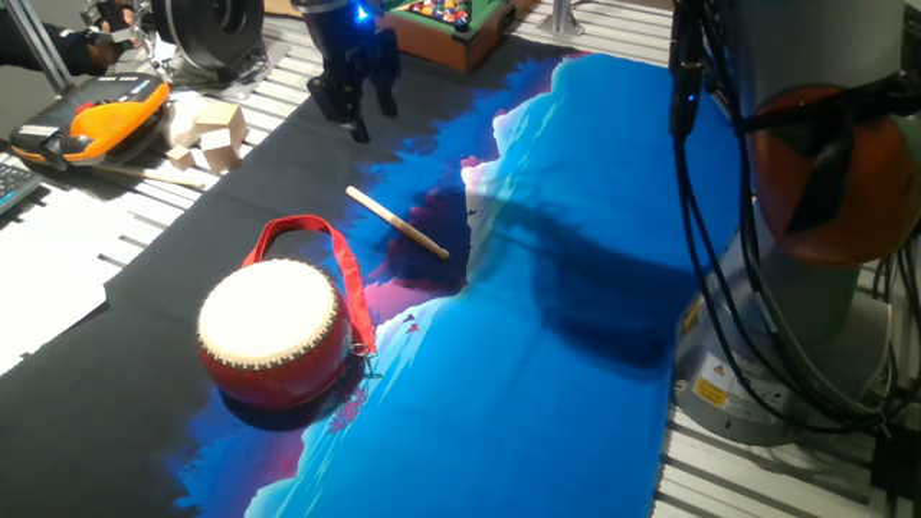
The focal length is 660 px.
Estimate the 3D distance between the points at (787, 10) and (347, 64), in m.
0.46
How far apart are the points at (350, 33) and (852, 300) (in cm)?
54.5
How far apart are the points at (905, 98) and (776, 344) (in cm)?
28.2
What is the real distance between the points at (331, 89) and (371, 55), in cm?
6.9
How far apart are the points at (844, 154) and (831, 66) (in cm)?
6.1
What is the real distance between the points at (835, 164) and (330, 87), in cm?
50.5
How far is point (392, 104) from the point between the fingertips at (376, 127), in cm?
3.5
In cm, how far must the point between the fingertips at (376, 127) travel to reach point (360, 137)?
3.9
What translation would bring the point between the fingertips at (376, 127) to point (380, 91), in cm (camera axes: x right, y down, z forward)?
0.6, -4.4, -0.6
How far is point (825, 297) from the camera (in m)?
0.53
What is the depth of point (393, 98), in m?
0.83
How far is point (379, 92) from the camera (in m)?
0.83
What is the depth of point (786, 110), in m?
0.48
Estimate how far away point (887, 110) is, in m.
0.45
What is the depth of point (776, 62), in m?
0.47
